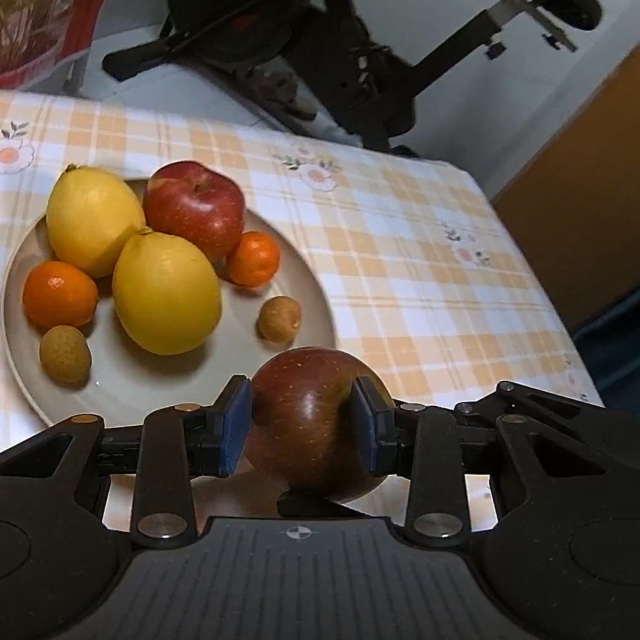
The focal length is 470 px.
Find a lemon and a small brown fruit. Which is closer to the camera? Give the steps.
Lemon: at (165, 286), depth ≈ 21.8 cm
Small brown fruit: at (279, 317), depth ≈ 27.7 cm
Depths: 21.8 < 27.7
Answer: lemon
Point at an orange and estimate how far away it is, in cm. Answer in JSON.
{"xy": [60, 295], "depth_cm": 21.3}
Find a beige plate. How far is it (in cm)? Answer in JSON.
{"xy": [133, 382], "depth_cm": 23.6}
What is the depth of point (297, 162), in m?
0.428
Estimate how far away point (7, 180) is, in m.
0.271
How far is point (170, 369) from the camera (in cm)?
25.0
